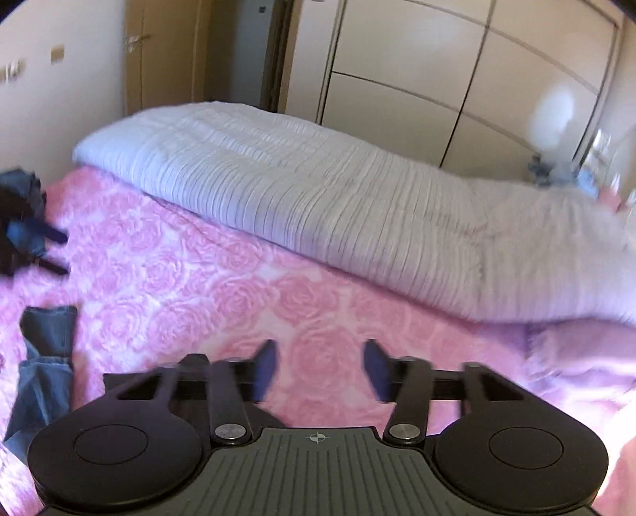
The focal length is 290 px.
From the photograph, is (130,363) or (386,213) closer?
(130,363)

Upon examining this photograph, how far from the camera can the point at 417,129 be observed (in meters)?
1.682

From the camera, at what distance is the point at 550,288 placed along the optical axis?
434mm

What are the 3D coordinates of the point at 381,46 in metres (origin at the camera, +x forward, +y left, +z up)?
(1.446, -0.454, 1.513)

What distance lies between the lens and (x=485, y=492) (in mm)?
37

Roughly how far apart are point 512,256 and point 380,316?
0.325 meters

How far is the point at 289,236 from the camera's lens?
0.571m

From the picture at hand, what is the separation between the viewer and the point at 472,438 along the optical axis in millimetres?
52

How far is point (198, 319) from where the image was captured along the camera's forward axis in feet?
1.532

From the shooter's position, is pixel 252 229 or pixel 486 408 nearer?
pixel 486 408

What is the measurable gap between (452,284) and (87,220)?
842 millimetres

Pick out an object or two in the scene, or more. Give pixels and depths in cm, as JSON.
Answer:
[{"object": "pink bedspread", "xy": [238, 301], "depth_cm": 50.5}]

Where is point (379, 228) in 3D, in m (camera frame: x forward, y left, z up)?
(0.539, -0.127, 0.095)

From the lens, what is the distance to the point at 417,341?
497 mm

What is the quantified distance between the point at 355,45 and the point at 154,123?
1.555 m

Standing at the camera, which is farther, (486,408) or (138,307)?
(138,307)

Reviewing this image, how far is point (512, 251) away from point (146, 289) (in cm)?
74.8

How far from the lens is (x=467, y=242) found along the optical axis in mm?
552
